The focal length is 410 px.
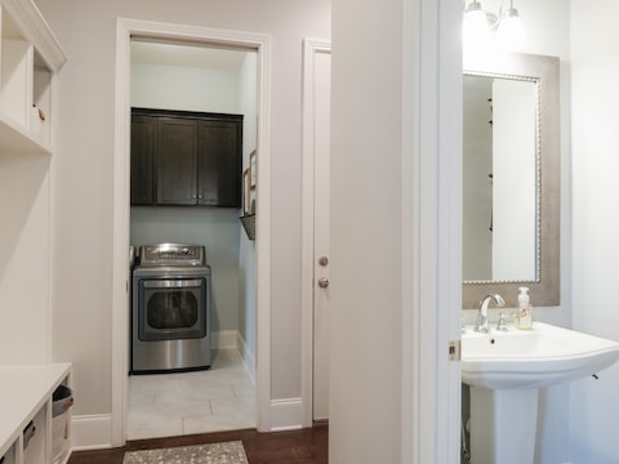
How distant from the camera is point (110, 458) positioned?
82.8 inches

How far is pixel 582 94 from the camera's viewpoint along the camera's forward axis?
6.67ft

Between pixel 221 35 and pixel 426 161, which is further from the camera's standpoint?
pixel 221 35

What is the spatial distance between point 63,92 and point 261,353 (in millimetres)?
1873

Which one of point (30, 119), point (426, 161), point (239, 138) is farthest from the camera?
point (239, 138)

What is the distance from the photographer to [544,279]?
6.67ft

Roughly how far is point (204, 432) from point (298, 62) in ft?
7.65

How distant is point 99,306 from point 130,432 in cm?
81

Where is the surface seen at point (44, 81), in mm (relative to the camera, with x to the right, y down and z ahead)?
(-1428, -809, 2103)

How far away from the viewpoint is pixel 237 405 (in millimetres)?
2845

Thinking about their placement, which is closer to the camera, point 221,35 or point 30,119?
point 30,119

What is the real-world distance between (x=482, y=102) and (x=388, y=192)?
1153 mm

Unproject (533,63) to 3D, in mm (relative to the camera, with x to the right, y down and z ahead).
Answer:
(1048, -794, 2015)

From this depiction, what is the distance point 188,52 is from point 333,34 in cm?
248

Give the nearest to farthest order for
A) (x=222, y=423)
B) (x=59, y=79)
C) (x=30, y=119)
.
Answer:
(x=30, y=119) → (x=59, y=79) → (x=222, y=423)

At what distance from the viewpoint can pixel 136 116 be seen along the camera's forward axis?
367 centimetres

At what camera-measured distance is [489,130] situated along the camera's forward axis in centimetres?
201

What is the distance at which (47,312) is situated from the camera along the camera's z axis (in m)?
2.06

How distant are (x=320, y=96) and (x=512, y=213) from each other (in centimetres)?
130

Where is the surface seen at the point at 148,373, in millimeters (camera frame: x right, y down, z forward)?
(-1380, 1210, 3412)

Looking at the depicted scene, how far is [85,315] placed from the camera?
2189 millimetres

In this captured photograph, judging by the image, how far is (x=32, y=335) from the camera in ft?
6.58
